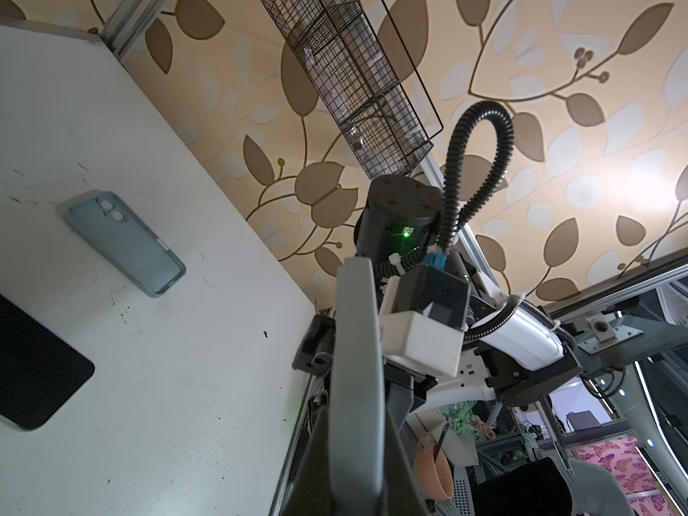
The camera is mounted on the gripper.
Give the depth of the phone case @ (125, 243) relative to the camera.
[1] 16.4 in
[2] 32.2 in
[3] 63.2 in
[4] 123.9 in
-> [1]
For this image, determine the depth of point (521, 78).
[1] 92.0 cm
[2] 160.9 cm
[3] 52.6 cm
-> [3]
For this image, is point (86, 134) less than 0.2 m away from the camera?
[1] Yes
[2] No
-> [2]
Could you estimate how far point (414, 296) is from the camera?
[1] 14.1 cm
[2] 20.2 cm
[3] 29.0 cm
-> [1]
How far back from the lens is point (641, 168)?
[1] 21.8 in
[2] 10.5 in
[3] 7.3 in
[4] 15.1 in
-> [1]
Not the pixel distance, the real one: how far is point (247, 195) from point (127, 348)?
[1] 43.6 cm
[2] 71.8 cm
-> [1]
